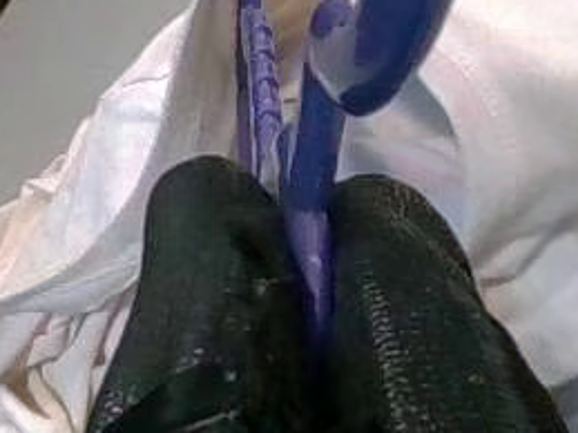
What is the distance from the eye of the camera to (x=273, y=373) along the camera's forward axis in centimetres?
6.5

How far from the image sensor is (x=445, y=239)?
8.2cm

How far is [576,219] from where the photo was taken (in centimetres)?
25.0

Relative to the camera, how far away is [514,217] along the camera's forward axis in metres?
0.213

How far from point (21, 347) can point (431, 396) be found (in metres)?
0.292

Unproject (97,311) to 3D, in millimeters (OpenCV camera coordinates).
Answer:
(-70, 34, 322)

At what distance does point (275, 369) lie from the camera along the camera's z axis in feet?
0.215

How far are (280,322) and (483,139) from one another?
0.131 metres

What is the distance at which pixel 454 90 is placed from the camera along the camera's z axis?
18.7 centimetres

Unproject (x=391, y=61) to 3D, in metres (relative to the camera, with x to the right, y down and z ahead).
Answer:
(0.007, -0.011, 0.061)

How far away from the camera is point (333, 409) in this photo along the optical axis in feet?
0.231

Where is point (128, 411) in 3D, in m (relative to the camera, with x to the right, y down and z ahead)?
(-0.011, 0.014, 0.063)

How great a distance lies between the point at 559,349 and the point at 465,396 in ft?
0.594

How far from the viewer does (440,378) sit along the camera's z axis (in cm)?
6.5

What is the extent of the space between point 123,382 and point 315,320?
0.019 meters

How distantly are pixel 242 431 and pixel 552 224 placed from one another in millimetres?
194

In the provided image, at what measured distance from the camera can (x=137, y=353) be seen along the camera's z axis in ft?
0.219
